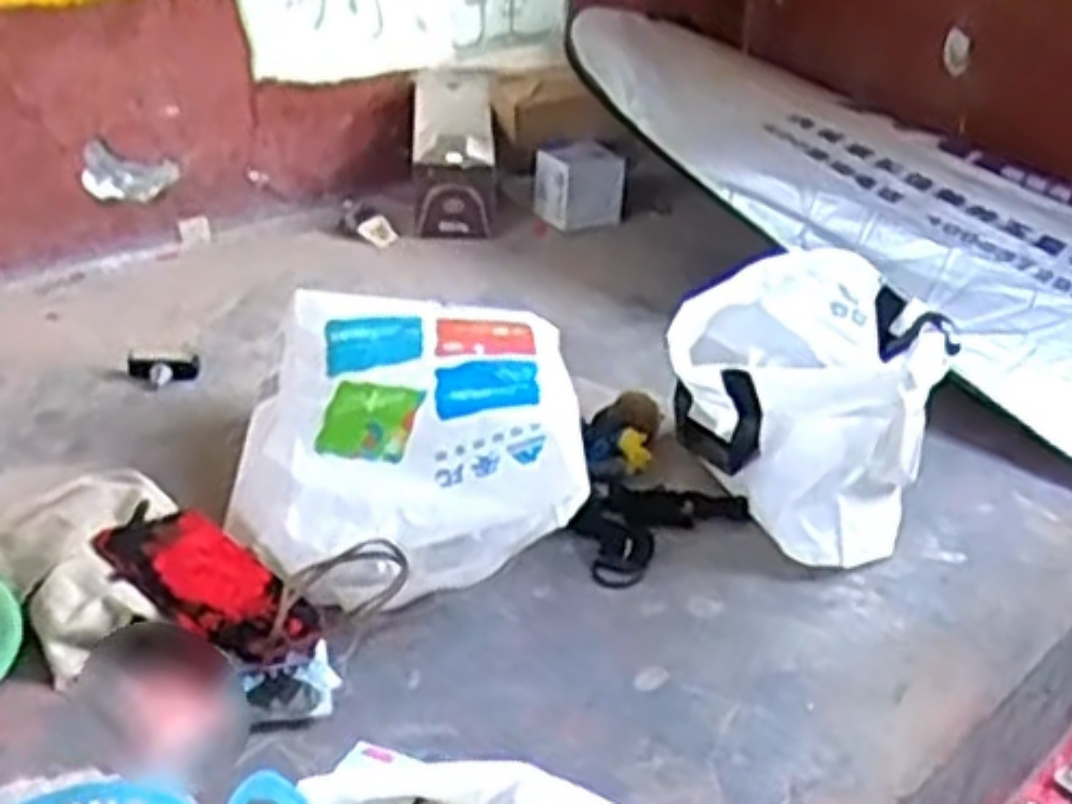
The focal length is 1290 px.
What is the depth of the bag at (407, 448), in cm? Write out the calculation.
Opposite edges: (235, 475), (589, 475)
True size ≈ 31.3 cm
Size in pixels = 589 − 235 = 354 px
Depth = focal length × true size ÷ size in pixels = 1290 × 31.3 ÷ 354 = 114.1 cm
